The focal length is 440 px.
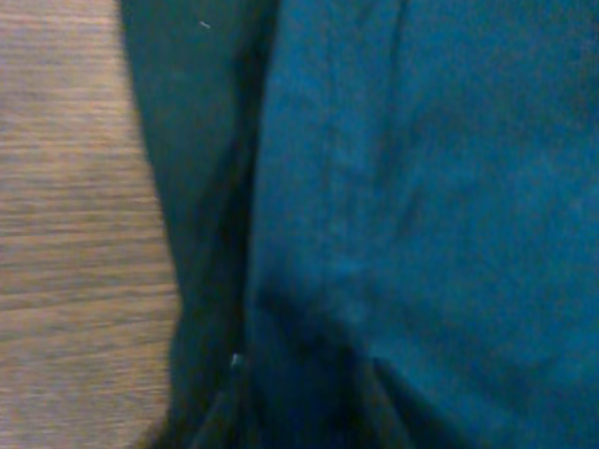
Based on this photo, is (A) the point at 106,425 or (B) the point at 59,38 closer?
(A) the point at 106,425

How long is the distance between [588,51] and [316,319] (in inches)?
6.51

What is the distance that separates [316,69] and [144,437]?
5.03 inches

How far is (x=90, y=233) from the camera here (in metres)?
0.133

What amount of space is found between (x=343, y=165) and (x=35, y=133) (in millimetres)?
101

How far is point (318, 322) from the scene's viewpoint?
5.11 inches

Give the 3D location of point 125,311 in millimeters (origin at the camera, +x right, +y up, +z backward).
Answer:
(-52, -26, -129)

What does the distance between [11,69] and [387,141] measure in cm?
13.0

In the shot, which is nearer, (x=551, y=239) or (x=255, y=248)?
(x=255, y=248)

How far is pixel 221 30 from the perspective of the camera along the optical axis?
0.151 metres

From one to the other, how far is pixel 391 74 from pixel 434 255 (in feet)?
0.224

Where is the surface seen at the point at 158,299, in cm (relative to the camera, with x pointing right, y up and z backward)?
(-4.2, -2.3, -13.1)

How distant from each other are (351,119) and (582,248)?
3.96 inches

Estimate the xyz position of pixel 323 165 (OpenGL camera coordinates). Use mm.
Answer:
(8, 20, -144)

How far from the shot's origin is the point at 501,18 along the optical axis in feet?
0.572

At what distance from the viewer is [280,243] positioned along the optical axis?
0.435ft

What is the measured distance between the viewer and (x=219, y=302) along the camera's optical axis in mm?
128

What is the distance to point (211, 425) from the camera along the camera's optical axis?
71 millimetres

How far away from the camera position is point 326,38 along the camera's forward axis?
0.507 ft

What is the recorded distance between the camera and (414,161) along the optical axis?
154 mm
